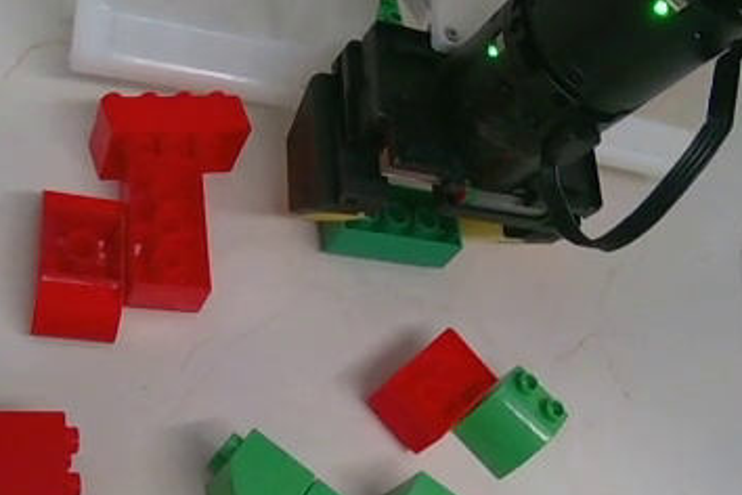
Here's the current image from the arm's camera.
Input: Is it false or true that the green block @ (518, 414) lies on the side of the red lego @ (7, 481) opposite the left? Return JSON.
Output: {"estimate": "true"}
Input: Suppose a coordinate system puts the green block @ (518, 414) at a lower x than the red lego @ (7, 481). Toward which image side, left or right, does x increase? Return JSON.
Output: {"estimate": "left"}
